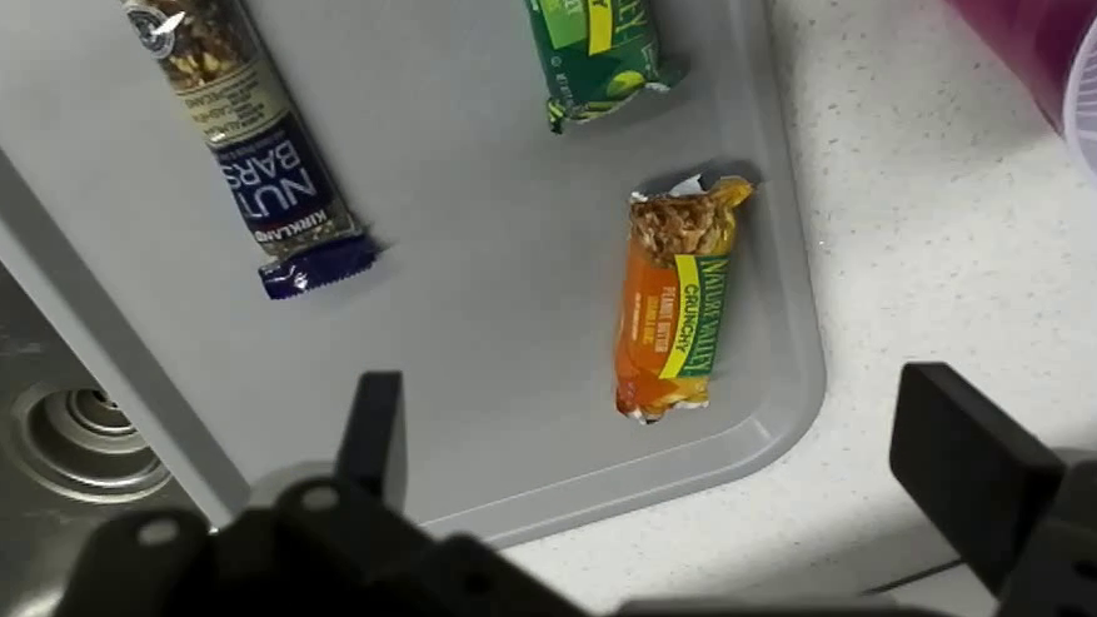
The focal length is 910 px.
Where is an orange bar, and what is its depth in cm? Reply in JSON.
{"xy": [677, 297], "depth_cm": 38.1}
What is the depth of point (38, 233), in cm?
36.2
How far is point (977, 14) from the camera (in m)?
0.31
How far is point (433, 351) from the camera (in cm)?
42.0
